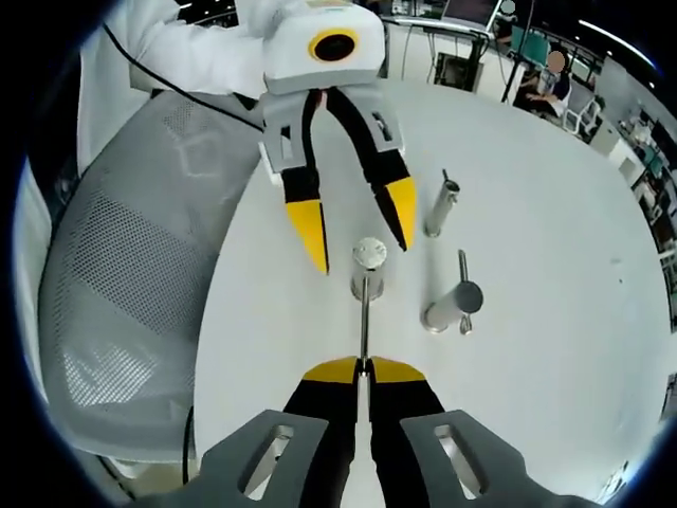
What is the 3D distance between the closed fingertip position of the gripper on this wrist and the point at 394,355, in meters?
0.045

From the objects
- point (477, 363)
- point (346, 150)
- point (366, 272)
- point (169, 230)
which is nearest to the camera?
point (366, 272)

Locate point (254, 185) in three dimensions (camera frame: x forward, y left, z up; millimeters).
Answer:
(241, 117, 87)

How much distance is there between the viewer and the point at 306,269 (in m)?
0.192

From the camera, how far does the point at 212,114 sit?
0.199 metres

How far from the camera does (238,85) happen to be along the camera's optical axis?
14.0 cm

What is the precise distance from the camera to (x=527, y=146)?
281 mm

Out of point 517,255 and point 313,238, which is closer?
point 313,238

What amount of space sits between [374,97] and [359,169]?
0.115 m

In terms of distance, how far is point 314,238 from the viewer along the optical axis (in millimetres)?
134

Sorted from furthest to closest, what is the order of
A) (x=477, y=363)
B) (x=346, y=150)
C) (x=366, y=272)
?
(x=346, y=150) → (x=477, y=363) → (x=366, y=272)

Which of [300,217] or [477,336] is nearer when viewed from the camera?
[300,217]

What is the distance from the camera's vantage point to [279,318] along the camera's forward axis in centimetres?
17.4

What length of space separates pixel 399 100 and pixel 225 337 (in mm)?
443

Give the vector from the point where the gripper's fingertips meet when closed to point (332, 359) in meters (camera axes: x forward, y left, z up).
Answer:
(0.033, 0.019, -0.015)

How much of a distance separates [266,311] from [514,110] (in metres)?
0.663

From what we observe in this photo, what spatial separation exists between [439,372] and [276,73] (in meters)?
0.234

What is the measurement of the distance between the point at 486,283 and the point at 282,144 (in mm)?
200

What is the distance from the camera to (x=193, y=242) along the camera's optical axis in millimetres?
214

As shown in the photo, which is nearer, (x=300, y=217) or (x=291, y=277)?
(x=300, y=217)

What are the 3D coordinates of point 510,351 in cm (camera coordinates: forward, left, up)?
(15.0, -14.1, -8.3)

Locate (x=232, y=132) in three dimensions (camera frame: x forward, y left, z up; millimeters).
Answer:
(233, 159, 168)

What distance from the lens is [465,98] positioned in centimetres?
35.2

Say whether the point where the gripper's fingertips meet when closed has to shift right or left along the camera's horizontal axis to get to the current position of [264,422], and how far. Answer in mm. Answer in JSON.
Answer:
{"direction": "left", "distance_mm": 30}

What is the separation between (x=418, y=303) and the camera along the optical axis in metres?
0.176

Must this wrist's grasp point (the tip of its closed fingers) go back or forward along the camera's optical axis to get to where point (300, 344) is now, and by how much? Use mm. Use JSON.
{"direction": "forward", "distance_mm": 39}

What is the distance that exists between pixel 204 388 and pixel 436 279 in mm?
232
